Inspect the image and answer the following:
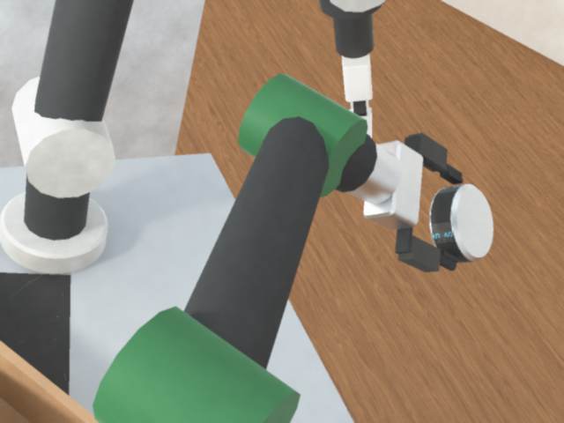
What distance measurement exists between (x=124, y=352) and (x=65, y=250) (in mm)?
641

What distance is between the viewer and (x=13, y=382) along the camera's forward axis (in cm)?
90.3

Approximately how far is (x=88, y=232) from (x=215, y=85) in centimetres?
207.6

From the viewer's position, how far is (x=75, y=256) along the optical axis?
42.48 inches

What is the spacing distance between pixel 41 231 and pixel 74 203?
6.0cm

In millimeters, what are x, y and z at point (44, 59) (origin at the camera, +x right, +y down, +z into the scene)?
(-261, -167, 951)

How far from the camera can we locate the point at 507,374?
238.6 cm

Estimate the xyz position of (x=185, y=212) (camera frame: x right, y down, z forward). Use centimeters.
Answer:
(-13.8, 0.2, 123.6)

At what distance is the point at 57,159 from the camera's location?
0.98 meters

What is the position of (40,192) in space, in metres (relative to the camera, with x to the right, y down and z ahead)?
(-0.279, -0.022, 1.004)

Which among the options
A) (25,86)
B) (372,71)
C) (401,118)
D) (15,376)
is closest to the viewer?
(15,376)

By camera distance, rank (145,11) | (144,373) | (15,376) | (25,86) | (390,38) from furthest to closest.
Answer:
(390,38), (145,11), (25,86), (15,376), (144,373)

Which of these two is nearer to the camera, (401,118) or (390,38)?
(401,118)

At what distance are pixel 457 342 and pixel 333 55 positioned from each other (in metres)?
1.49

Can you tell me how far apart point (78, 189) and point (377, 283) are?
1.63 metres

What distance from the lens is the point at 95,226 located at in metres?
1.12

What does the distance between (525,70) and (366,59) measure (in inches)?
114.69

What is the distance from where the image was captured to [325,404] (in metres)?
1.04

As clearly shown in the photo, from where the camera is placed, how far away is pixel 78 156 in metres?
0.99

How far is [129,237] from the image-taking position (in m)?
1.17

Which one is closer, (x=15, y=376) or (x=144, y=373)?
(x=144, y=373)

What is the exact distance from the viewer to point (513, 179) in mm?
3129

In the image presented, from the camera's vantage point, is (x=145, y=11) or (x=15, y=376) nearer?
(x=15, y=376)
